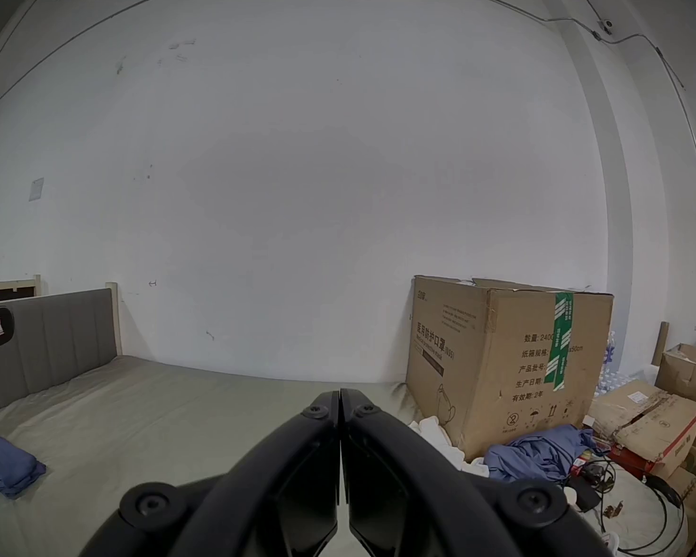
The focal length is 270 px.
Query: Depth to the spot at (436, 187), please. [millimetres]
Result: 1159 millimetres
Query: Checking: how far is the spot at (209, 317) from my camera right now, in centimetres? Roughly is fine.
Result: 115 centimetres
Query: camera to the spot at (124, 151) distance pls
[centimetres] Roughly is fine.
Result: 106 centimetres
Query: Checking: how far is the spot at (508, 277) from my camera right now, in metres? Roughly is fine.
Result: 1.20 metres
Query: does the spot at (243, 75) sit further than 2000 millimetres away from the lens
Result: no
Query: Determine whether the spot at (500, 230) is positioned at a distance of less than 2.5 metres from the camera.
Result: yes
